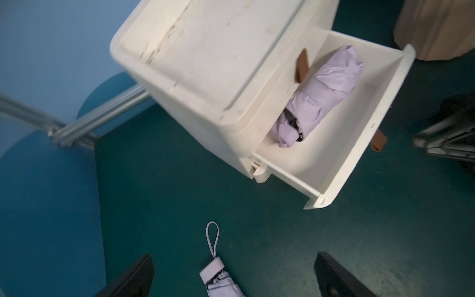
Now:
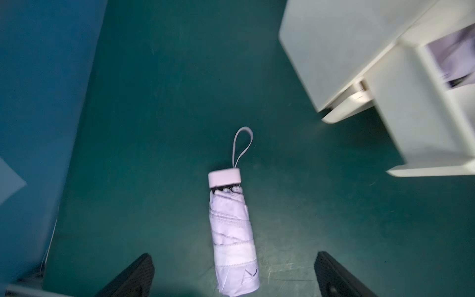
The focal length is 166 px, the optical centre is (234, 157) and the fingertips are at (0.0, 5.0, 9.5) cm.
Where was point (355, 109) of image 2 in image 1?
[265, 175]
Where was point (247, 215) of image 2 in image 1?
[238, 292]
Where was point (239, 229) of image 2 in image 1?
out of view
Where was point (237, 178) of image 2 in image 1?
[220, 265]
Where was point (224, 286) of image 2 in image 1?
out of view
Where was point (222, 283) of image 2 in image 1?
out of view
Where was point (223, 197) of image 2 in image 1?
[214, 288]
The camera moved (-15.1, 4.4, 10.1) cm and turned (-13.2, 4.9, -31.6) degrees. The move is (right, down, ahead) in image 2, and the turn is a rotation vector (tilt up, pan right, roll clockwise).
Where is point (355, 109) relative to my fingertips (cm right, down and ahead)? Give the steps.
Same point in image 1: (265, 175)
Lens distortion: small
Corrected for the turn = (265, 175) rotated by (13.2, -4.9, 31.6) degrees = (247, 148)
Shift in x = 247 - 355 = -108 px
Pixels from centre = 247 - 234 = 13 px
Depth = (focal length * move right - pixels from centre * move ahead) / shift = (166 * (-15.1) - 13 * 10.1) / (-108) = (-2506.6 - 131.3) / (-108) = -2637.9 / (-108) = 24.4 cm
Right of the camera ~ 17.8 cm
Down from the camera ~ -6.7 cm
Offset = (right, down, depth) - fingertips = (17.8, -6.7, 24.4) - (0.0, 5.0, 9.5) = (17.8, -11.7, 14.9) cm
Is that point where the fingertips would close? no
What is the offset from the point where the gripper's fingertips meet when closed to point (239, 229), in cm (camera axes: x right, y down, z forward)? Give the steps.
Same point in image 1: out of view, so can't triangulate
Depth ~ 25.1 cm
Right of the camera ~ 0.7 cm
Down from the camera ~ 10.1 cm
Offset = (right, down, depth) - fingertips = (0.7, 10.1, 25.1) - (0.0, 5.0, 9.5) = (0.7, 5.1, 15.6) cm
Is that point where the fingertips would close? no
